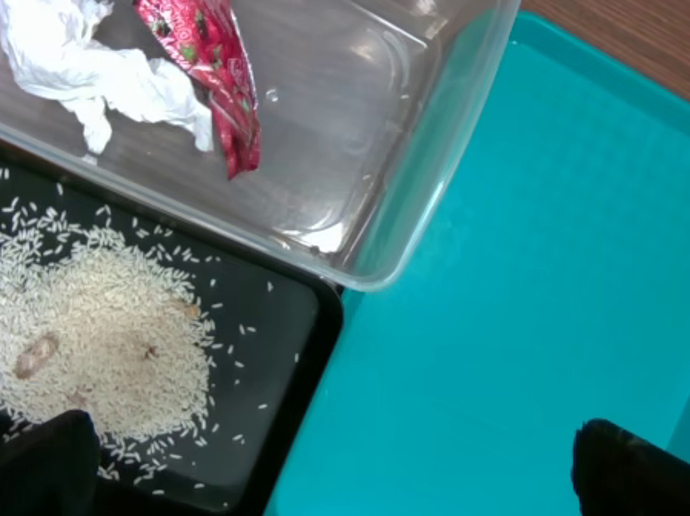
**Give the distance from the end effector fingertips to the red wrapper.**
Approx. 10.7 inches.

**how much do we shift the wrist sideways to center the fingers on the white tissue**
5.5 inches left.

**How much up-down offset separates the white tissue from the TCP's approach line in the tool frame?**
1.7 inches up.

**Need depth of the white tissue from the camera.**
Approx. 10.9 inches.

